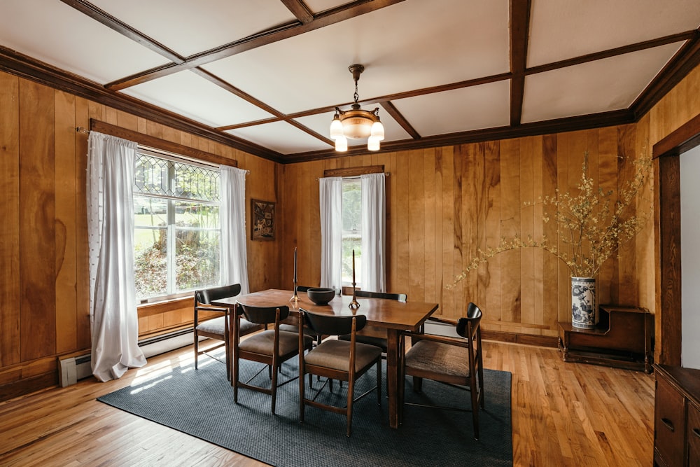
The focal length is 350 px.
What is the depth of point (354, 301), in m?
2.870
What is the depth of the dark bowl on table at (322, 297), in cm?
294.7
